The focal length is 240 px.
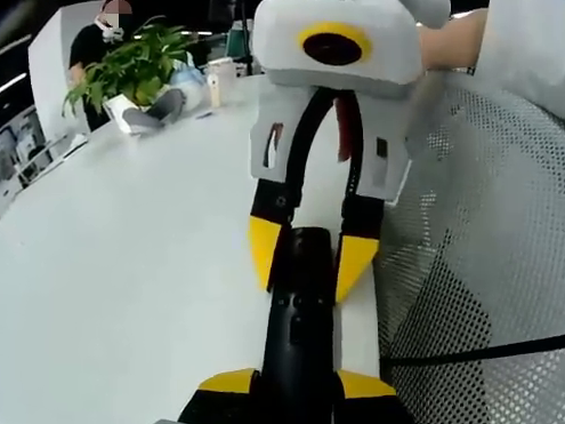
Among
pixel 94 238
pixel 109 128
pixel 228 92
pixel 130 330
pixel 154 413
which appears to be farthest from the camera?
pixel 109 128

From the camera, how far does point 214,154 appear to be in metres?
0.35

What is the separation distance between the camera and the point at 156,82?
494 mm

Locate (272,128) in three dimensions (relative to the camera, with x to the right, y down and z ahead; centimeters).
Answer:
(-0.6, -4.7, 13.1)

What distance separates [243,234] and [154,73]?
55.5 centimetres

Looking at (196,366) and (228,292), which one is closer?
(196,366)

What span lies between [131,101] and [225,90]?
25.3 centimetres

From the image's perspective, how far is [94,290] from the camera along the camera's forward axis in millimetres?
163

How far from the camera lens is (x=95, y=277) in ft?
0.58

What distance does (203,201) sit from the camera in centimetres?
25.0

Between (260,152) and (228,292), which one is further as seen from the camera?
(228,292)

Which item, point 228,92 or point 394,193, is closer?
point 394,193

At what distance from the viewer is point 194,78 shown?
57.4cm

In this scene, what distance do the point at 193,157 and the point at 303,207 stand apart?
0.21m

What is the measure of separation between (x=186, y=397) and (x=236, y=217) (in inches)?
6.22

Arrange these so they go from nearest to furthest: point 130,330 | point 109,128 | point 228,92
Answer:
point 130,330 → point 228,92 → point 109,128

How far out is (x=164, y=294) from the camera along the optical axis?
16.0 centimetres

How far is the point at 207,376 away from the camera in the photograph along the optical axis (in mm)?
111

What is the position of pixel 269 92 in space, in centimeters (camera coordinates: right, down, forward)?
(-0.8, -6.9, 12.6)

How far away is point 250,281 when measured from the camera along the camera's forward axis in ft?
0.54

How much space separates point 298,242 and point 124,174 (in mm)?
347

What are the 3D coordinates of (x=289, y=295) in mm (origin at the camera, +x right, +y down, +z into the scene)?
(4, 48, 135)

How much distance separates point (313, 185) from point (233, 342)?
179 mm
